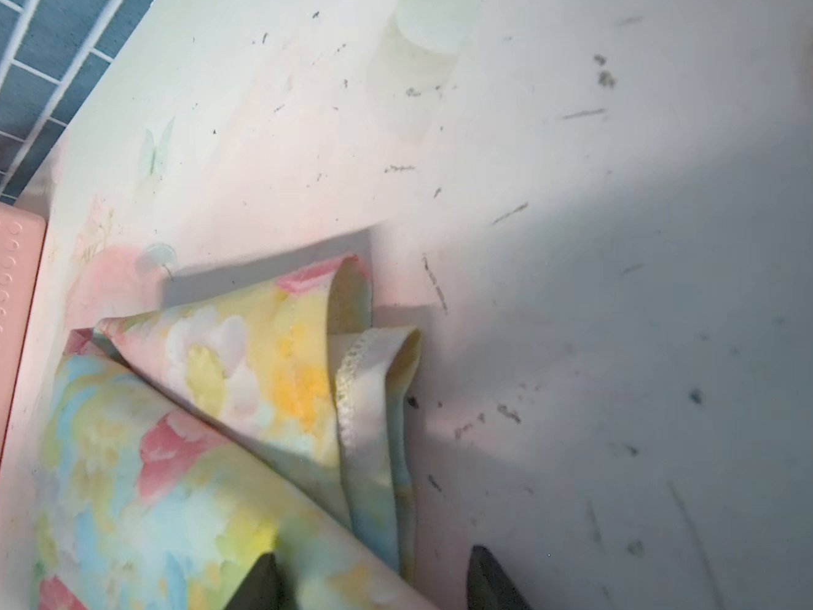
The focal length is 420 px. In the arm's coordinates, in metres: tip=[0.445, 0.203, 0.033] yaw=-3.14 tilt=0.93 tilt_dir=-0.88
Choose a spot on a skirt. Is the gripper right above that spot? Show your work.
Skirt: at (164, 497)
Where the gripper would land: (363, 570)
Offset right in the picture ~ -0.051 m
Offset up in the picture ~ 0.012 m
Picture right, in the arm's axes = (cos(yaw), sin(yaw)) = (cos(-3.14), sin(-3.14)) = (-1.000, -0.002)
Picture up, in the arm's axes = (-sin(yaw), cos(yaw)) = (0.002, -1.000)
Move = offset right * picture right + offset up * picture up = -0.051 * (-1.000, -0.002) + 0.012 * (0.002, -1.000) = (0.051, -0.012) m
New position = tip + move = (0.445, 0.203) + (0.051, -0.012) = (0.496, 0.191) m
Length of the move = sqrt(0.051**2 + (-0.012)**2) = 0.052 m
Lined up (within 0.02 m)? 0.052 >= 0.02, so no
